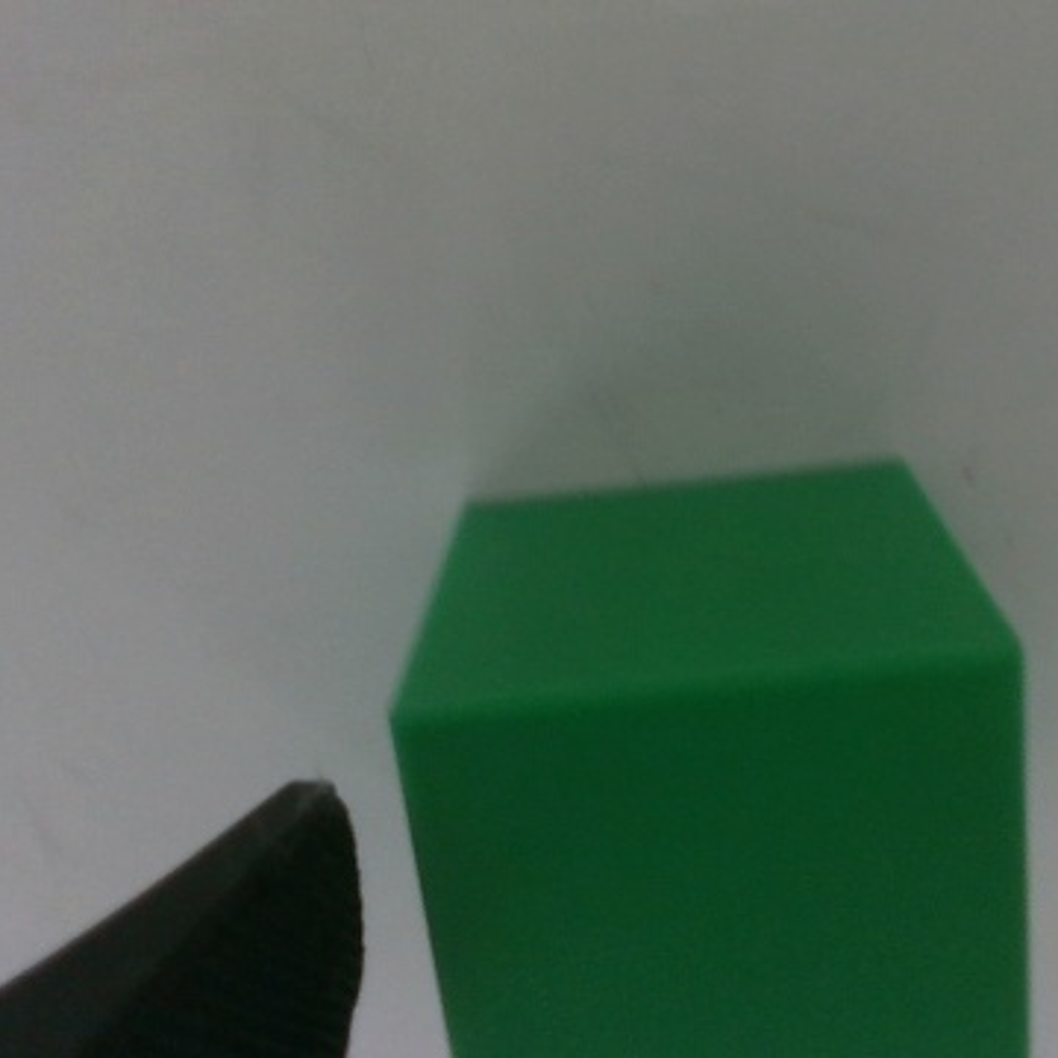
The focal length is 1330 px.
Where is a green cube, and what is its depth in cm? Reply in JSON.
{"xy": [709, 768], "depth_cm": 10.3}
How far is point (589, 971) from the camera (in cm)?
10.8
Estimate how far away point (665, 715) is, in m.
0.102
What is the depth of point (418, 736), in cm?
10.1
